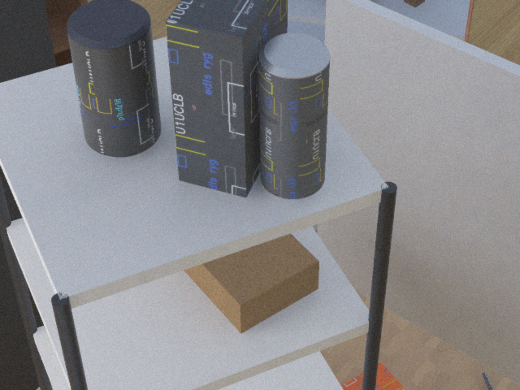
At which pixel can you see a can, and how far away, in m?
(293,114), 0.832 m

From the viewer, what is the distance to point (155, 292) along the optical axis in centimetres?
106.0

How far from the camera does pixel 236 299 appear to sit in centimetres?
100.0

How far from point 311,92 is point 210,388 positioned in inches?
12.36

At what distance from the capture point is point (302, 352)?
1017 millimetres

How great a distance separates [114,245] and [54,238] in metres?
0.049

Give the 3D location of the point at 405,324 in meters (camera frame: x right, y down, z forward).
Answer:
(0.195, 0.173, 1.488)

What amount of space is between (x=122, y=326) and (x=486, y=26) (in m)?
2.496

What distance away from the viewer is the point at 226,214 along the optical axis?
89.1 centimetres

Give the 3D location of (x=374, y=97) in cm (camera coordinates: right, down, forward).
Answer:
(17.1, -14.5, 165.5)

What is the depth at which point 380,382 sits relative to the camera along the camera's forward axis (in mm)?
1333

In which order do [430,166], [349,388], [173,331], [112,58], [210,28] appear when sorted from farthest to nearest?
[430,166] → [349,388] → [173,331] → [112,58] → [210,28]

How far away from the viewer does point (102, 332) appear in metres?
1.027

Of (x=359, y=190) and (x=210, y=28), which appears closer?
(x=210, y=28)

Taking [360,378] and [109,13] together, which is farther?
[360,378]

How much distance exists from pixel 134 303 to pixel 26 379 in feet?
3.496

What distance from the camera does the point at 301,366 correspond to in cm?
121.1

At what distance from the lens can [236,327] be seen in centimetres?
102.7
